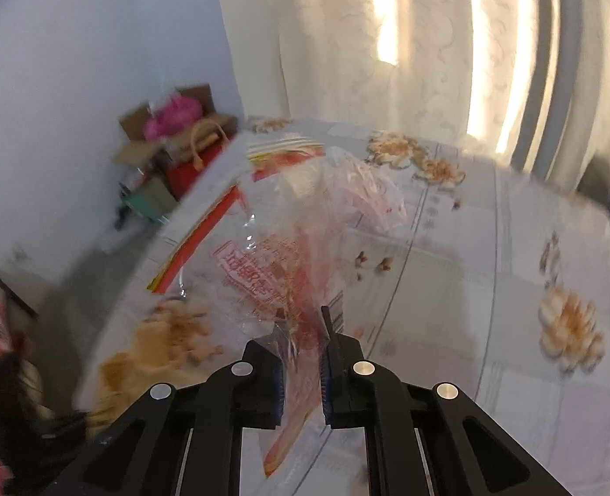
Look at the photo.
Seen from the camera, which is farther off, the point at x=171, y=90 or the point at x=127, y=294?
point at x=171, y=90
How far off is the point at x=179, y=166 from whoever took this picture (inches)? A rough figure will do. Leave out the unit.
38
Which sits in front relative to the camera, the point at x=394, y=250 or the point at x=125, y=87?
point at x=394, y=250
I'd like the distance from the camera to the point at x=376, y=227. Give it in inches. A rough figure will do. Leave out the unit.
11
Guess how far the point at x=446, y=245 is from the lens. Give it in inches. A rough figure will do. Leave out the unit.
10
